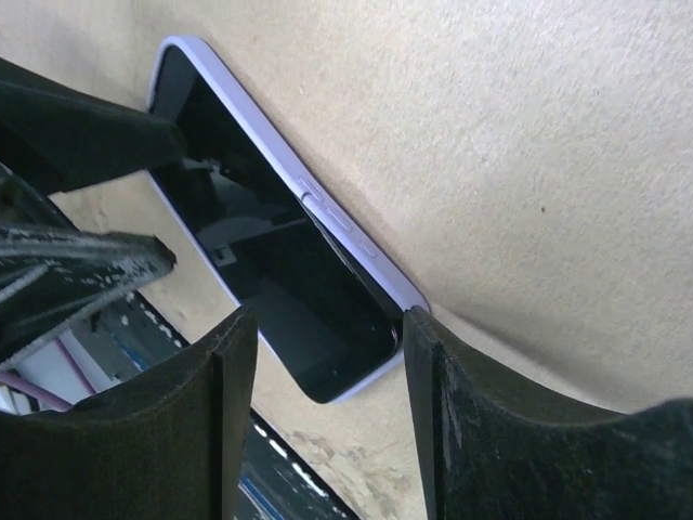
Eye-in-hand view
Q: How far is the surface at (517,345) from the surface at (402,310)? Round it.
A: Estimated: 4 cm.
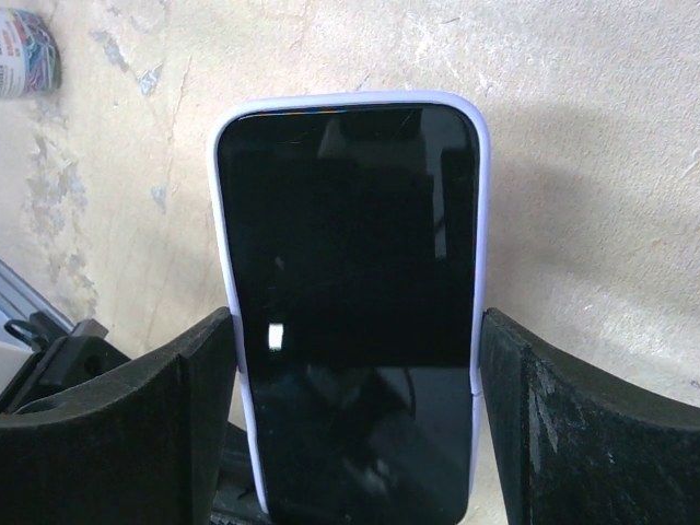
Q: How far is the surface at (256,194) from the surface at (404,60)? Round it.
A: Estimated: 10 cm.
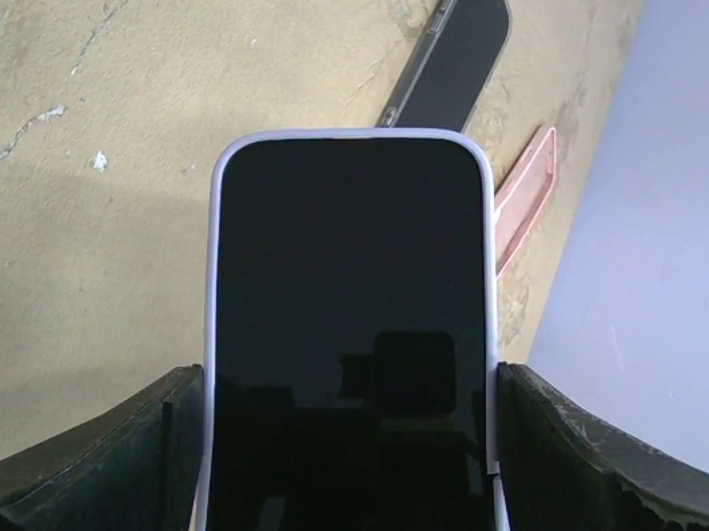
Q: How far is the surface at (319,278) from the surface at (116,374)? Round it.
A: Estimated: 12 cm.
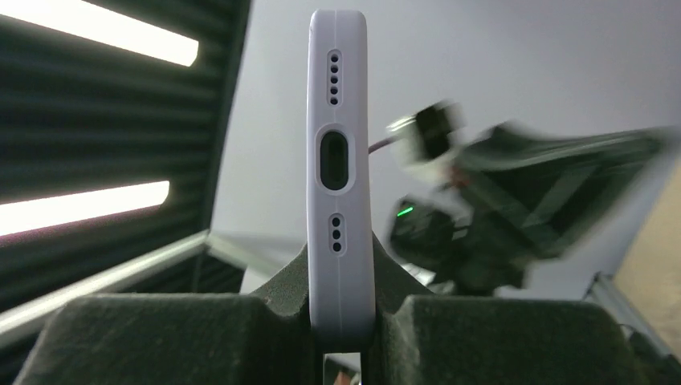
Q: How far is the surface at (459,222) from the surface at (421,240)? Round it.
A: Estimated: 4 cm.
